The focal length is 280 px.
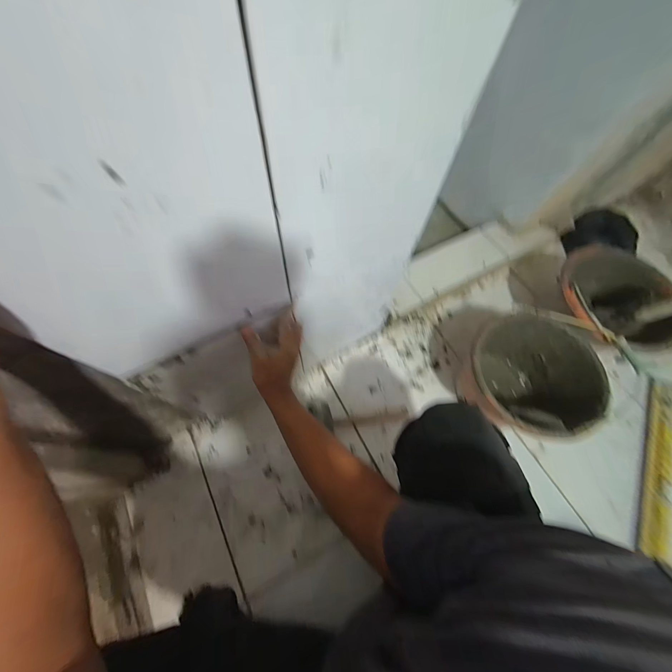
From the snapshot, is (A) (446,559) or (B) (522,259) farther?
(B) (522,259)

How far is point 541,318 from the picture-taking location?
2.130 ft

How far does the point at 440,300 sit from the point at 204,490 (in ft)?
2.584

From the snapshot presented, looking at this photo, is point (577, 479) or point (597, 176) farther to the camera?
point (597, 176)

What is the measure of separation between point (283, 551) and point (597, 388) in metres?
0.741

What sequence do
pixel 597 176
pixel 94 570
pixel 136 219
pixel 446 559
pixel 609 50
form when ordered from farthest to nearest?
pixel 597 176, pixel 609 50, pixel 94 570, pixel 446 559, pixel 136 219

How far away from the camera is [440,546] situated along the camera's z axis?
261 millimetres

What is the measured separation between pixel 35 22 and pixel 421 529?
43.4 cm

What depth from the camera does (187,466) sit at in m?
0.645

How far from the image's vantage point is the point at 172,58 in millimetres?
165

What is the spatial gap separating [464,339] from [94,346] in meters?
0.802

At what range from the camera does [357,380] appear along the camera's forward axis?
29.54 inches

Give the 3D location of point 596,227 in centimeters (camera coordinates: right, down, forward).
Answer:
(89.4, -37.4, 97.5)

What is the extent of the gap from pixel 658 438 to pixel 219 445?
3.581ft

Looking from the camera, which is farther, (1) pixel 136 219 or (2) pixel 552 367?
(2) pixel 552 367

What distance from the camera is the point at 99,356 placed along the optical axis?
1.058 ft

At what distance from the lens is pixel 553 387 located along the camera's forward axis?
0.697m

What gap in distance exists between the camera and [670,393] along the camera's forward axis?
0.782 metres

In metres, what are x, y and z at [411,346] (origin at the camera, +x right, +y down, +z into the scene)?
(0.214, 0.030, 0.802)

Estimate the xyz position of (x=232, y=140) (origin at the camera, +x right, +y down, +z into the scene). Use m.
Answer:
(-0.077, -0.144, 0.209)

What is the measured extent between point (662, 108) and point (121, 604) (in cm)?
154.4

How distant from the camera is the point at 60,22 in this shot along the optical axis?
138mm

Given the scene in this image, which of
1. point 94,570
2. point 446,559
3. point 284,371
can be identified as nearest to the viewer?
point 446,559
